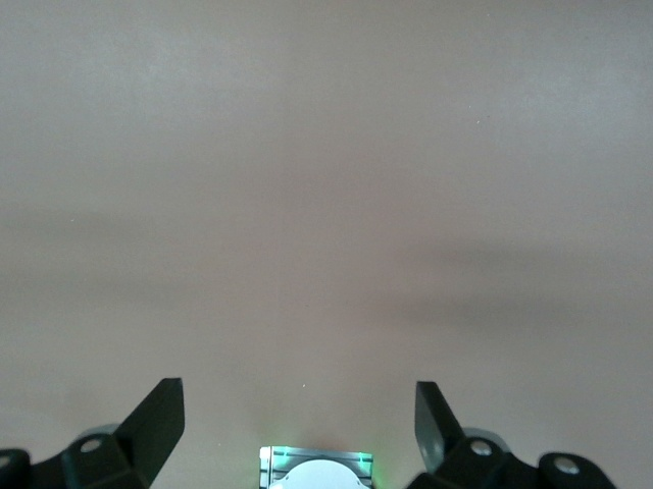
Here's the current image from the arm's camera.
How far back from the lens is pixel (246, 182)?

roughly 56.3 cm

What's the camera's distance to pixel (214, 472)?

roughly 69.0 cm

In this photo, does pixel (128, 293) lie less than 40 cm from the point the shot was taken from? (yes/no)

no

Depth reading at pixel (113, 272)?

roughly 60.3 cm

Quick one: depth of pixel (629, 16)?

roughly 49.9 cm

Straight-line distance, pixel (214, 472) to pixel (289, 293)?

roughly 36.6 cm

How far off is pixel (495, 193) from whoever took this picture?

roughly 55.8 cm

